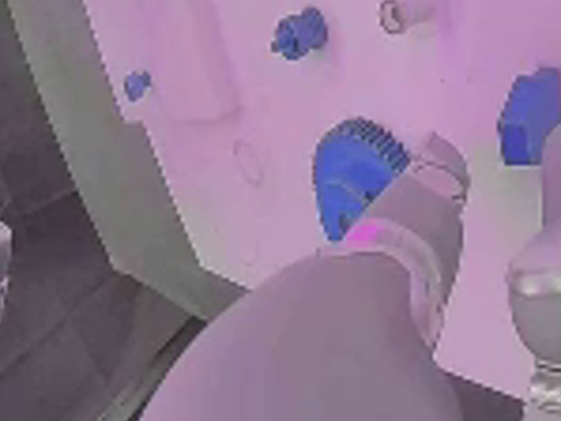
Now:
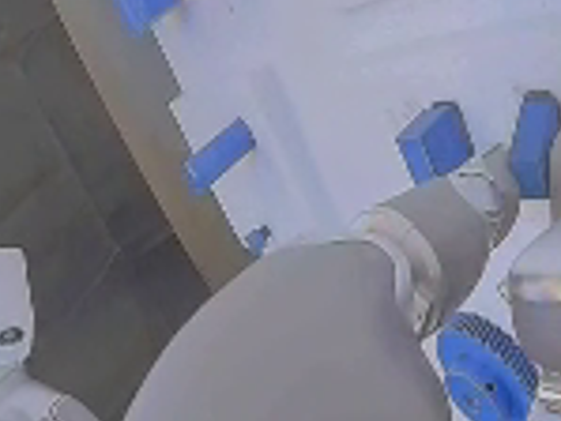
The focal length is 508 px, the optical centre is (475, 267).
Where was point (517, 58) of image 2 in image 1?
out of view
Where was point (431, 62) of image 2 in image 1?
out of view
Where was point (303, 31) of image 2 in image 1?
out of view
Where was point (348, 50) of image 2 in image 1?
out of view
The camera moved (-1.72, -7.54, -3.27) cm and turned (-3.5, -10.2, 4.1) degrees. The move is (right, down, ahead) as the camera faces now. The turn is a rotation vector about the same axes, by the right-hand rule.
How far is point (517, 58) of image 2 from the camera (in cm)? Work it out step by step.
Same point in image 1: out of view, so can't triangulate
Estimated depth ≈ 12.9 cm
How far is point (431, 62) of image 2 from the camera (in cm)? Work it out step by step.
Same point in image 1: out of view, so can't triangulate
Estimated depth ≈ 15.2 cm
